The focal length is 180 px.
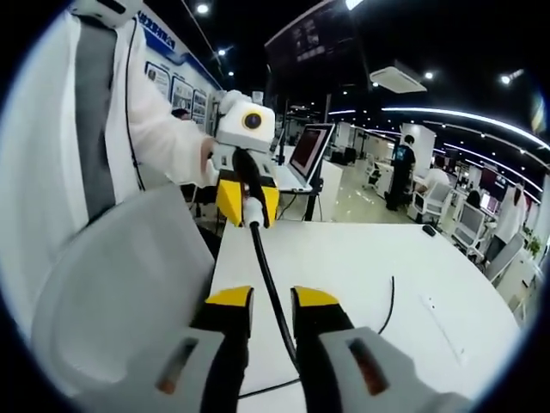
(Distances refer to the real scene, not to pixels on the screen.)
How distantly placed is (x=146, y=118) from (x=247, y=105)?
23.6 cm

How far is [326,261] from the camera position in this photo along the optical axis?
0.506m

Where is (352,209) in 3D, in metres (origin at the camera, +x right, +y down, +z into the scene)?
(1.357, 0.028, 2.964)

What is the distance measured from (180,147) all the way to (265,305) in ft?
1.194

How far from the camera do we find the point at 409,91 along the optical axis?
2.142m

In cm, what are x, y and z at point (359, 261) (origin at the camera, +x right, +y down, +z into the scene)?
(26.8, 17.1, 51.3)

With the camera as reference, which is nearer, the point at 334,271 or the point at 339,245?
the point at 334,271

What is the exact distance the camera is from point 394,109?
379.9 centimetres

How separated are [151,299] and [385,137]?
20.844ft

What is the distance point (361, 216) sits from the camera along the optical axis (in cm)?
275.6

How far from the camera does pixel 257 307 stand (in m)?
0.339

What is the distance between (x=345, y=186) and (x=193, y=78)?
4.147 meters

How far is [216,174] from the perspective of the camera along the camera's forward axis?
196mm

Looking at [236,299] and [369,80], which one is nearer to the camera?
[236,299]

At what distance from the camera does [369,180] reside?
4163 millimetres

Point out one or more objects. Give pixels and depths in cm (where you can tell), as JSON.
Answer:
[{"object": "gland", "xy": [251, 211], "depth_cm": 17.3}, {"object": "cable", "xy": [265, 268]}]

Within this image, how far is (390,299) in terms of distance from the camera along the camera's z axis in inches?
14.30

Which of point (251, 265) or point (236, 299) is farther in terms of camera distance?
point (251, 265)
